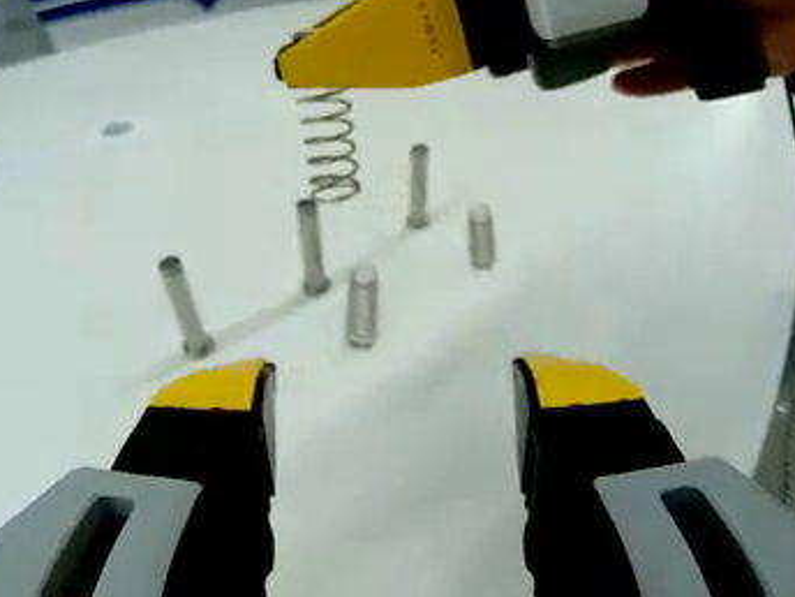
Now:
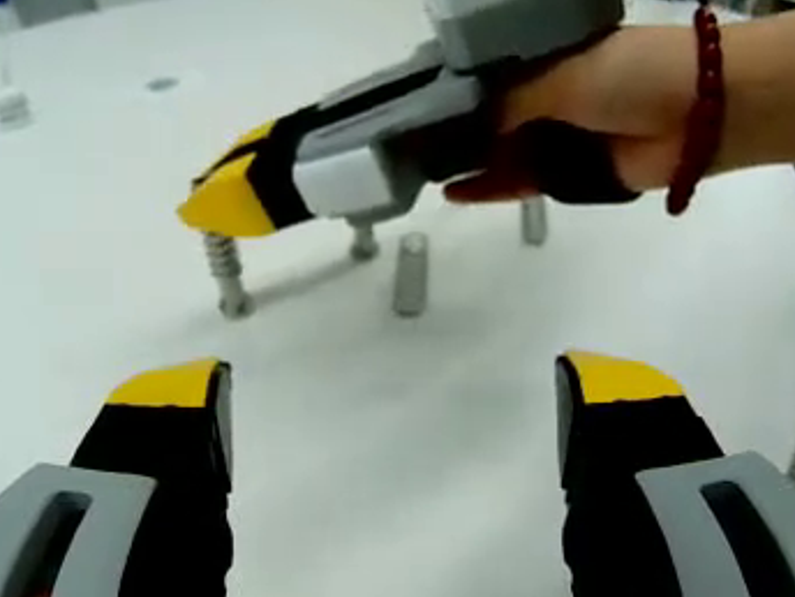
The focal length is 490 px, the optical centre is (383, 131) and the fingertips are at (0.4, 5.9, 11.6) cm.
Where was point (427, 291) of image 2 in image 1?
[379, 322]
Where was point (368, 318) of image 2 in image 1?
[325, 351]
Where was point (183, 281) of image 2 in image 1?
[149, 325]
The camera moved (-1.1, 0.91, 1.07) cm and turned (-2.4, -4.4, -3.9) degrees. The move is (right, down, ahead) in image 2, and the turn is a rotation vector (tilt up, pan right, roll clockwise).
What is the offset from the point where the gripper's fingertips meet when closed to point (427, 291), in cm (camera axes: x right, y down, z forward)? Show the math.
In image 1: (379, 322)
Lens distortion: too large to triangulate
Depth by eye ≈ 24.5 cm
Right of the camera ≈ 2.3 cm
Down from the camera ≈ 8.3 cm
From the fingertips = (right, down, depth) - fingertips = (2.3, 8.3, 24.5) - (0.4, 5.9, 11.6) = (1.9, 2.4, 12.9) cm
Between the fingers? no
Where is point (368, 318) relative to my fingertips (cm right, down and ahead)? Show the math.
In image 1: (325, 351)
Lens distortion: too large to triangulate
Depth by eye ≈ 22.6 cm
Right of the camera ≈ -0.7 cm
Down from the camera ≈ 9.0 cm
From the fingertips = (right, down, depth) - fingertips = (-0.7, 9.0, 22.6) - (0.4, 5.9, 11.6) = (-1.1, 3.1, 11.0) cm
Between the fingers? no
